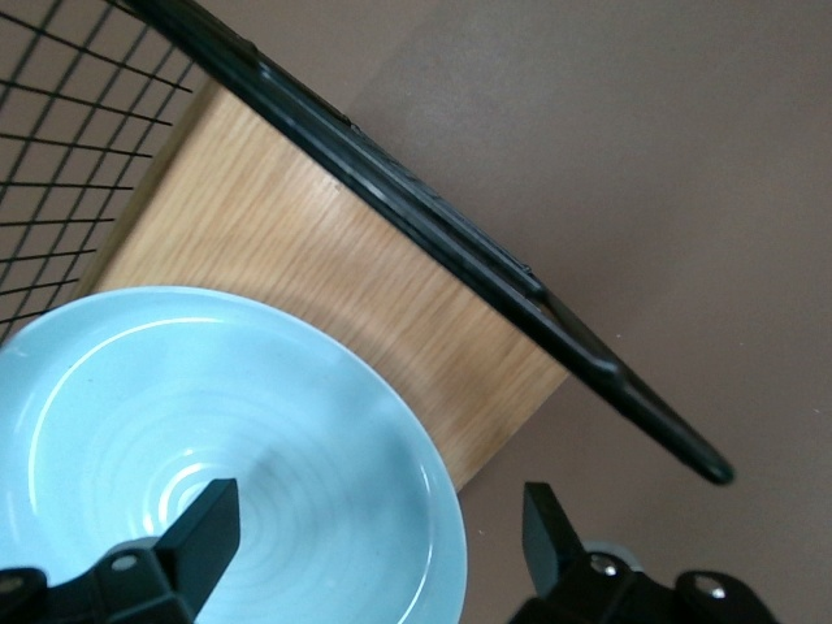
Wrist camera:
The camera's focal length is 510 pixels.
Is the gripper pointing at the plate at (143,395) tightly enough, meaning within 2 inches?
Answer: No.
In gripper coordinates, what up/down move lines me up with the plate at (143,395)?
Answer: Up by 3.0 centimetres.
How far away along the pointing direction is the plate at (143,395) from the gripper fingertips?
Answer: ~1.4 centimetres.
